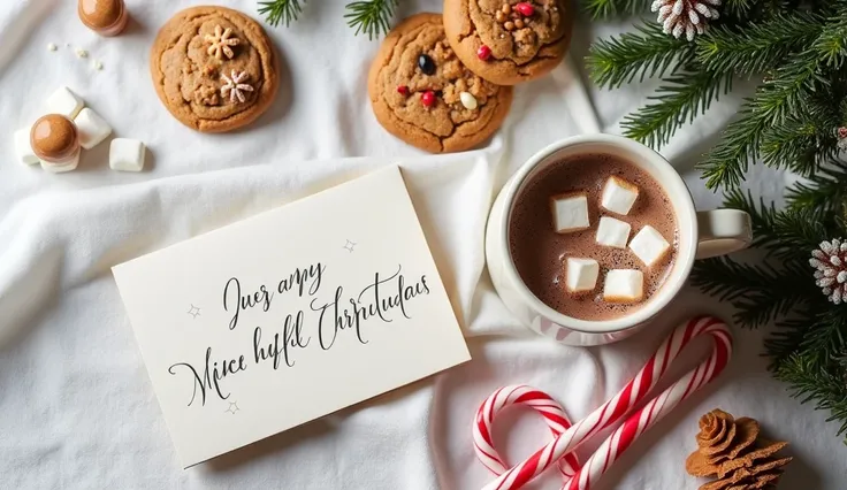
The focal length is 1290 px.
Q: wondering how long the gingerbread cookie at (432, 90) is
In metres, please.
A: ~0.078 metres
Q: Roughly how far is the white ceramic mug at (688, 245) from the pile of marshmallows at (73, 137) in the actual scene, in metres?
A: ~0.332 metres
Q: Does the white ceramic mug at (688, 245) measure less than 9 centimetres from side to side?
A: no
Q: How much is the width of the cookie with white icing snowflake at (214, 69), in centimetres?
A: ~7.2 centimetres
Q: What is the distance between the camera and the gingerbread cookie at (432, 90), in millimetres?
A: ~713 millimetres
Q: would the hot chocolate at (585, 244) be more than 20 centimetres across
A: no
